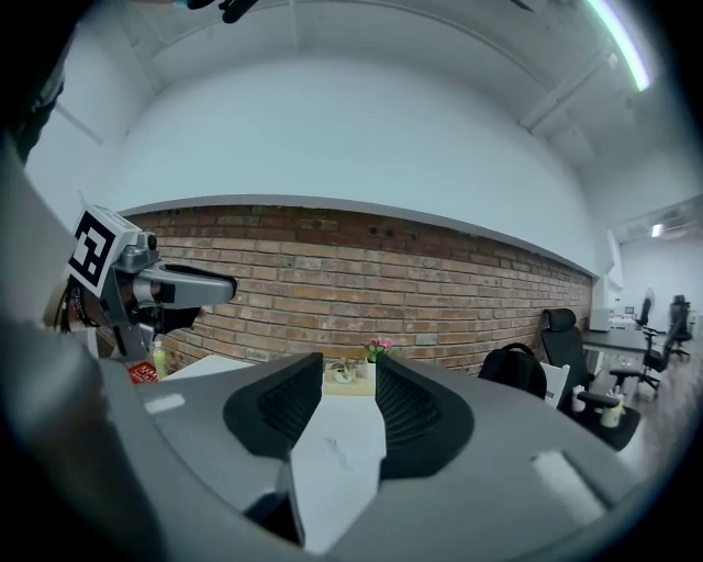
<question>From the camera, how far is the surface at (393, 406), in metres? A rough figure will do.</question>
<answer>Estimated at 0.08 metres.</answer>
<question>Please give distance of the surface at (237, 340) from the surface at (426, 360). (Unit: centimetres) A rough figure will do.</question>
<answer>About 84 centimetres.</answer>
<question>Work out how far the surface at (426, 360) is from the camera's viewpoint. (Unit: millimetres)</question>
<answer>673 millimetres.</answer>
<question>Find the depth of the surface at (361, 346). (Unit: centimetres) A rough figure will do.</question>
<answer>Roughly 65 centimetres from the viewpoint.</answer>
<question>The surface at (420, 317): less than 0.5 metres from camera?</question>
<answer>Nope</answer>
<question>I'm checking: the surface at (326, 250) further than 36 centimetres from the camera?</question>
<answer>Yep</answer>
